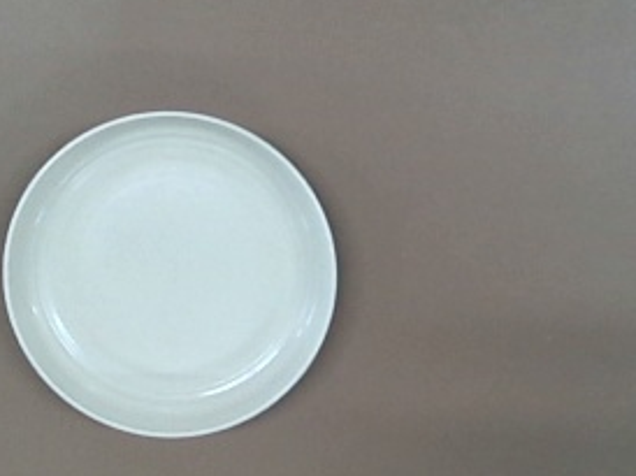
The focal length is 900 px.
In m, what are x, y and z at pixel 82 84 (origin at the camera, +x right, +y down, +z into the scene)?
(-0.142, -0.092, 0.534)

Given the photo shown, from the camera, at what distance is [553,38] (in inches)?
21.63

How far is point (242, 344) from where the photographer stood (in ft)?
1.833

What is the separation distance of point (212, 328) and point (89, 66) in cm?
17.6

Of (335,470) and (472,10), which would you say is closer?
(472,10)

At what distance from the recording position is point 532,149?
558 millimetres

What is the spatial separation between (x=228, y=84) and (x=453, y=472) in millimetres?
286

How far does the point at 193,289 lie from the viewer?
1.813ft

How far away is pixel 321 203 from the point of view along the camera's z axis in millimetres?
554

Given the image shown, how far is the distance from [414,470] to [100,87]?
0.312m

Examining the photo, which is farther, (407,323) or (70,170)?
(407,323)

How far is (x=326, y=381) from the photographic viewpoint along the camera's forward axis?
57.1cm

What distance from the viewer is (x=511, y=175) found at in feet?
1.837

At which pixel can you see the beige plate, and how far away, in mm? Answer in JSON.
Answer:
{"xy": [168, 272], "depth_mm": 550}

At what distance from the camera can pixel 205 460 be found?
22.58 inches

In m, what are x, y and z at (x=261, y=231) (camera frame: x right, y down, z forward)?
(-0.035, -0.004, 0.549)

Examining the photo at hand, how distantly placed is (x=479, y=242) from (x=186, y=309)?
0.186 m
